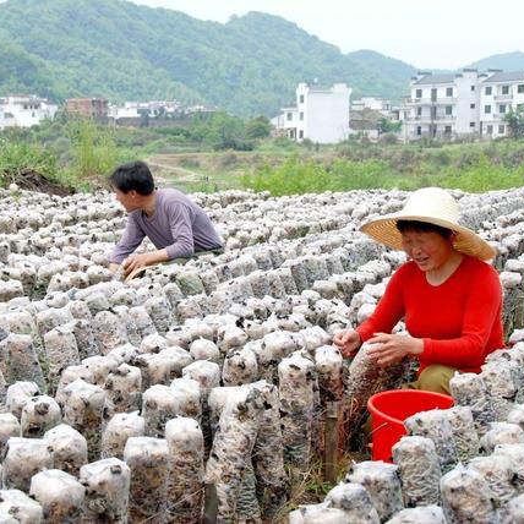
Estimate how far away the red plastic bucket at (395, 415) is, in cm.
326.6
